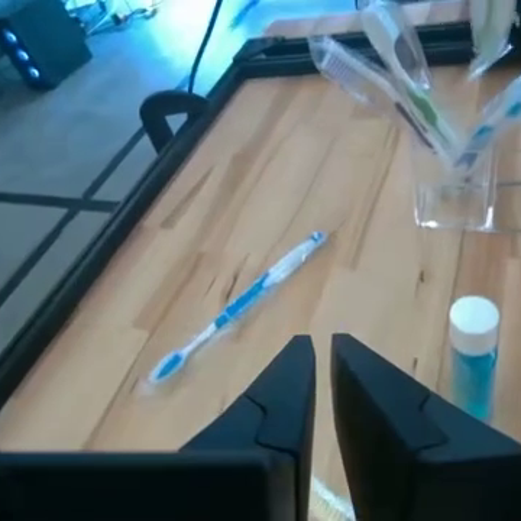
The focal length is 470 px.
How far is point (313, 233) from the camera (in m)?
0.40
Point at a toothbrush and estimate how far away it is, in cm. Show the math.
Pixel: (294, 259)
Edges: (149, 382), (324, 235)
Span in pixels = sqrt((324 - 149)^2 + (382 - 235)^2) = 229 px
True span: about 18.4 cm
Depth = focal length * true span / span in pixels = 470 * 18.4 / 229 = 37.8 cm
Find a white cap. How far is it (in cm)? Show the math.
Pixel: (473, 310)
Edges: (473, 295), (473, 355)
Span in pixels = 355 - 295 = 60 px
True span: about 2.9 cm
Depth = focal length * true span / span in pixels = 470 * 2.9 / 60 = 22.7 cm
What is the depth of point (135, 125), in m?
2.49
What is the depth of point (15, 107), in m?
3.11
